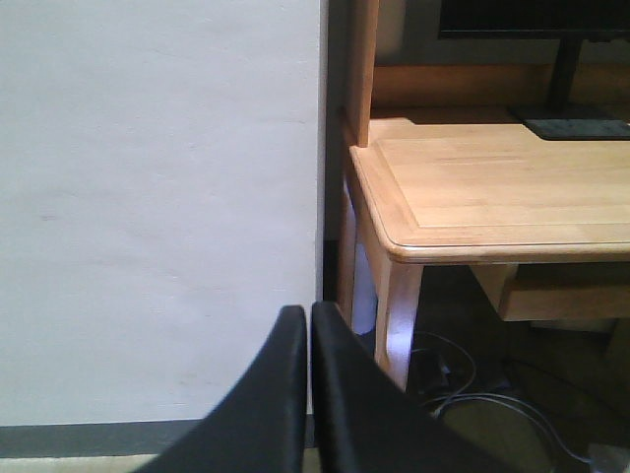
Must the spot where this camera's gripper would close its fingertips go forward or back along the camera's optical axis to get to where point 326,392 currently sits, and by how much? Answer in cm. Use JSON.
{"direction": "back", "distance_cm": 3.4}

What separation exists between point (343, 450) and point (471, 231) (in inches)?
20.75

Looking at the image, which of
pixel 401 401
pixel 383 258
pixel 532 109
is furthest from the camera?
pixel 532 109

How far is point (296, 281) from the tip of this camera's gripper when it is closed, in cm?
77.5

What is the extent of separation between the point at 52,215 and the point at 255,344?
43.1 cm

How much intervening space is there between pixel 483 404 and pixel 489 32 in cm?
92.2

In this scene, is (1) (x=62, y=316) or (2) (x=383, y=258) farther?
(1) (x=62, y=316)

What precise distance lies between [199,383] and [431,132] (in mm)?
666

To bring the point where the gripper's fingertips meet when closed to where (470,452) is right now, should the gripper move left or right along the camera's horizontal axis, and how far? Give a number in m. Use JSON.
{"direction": "right", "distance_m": 0.020}

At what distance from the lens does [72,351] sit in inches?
36.64

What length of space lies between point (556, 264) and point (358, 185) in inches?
10.85

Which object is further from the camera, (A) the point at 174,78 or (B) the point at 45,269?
(B) the point at 45,269

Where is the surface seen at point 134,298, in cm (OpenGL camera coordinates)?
(-30.9, -15.1, -88.5)

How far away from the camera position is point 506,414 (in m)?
1.235

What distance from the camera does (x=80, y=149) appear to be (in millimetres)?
747

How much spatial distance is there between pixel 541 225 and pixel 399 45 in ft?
1.867

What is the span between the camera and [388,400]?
0.077m

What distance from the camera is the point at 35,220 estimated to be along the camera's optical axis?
800 millimetres

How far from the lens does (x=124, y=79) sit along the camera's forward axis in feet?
2.304

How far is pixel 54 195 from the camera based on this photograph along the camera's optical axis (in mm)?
782

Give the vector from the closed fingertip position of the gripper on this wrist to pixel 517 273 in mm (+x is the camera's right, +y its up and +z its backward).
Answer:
(250, -40, -462)

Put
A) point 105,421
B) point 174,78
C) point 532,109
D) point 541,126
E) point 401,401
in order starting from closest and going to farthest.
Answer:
point 401,401 → point 174,78 → point 541,126 → point 532,109 → point 105,421

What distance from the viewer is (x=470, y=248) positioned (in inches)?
20.96

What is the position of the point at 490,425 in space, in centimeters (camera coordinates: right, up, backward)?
(45.3, -51.6, -120.9)

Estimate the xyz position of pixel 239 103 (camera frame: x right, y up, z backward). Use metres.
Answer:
(-0.098, 0.165, -0.730)

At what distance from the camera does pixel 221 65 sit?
0.701 meters
